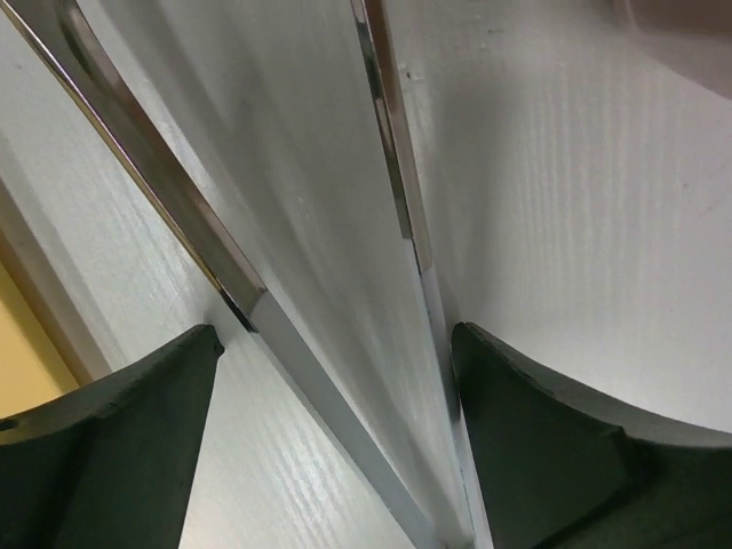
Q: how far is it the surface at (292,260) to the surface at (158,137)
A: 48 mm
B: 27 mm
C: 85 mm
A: A
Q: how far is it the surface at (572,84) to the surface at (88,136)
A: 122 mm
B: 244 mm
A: A
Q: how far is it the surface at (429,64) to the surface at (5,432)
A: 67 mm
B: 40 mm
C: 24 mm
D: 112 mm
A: D
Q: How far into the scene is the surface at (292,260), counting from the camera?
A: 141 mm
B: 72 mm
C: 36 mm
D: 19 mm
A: A
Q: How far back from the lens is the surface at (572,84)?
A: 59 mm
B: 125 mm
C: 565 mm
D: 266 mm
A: B
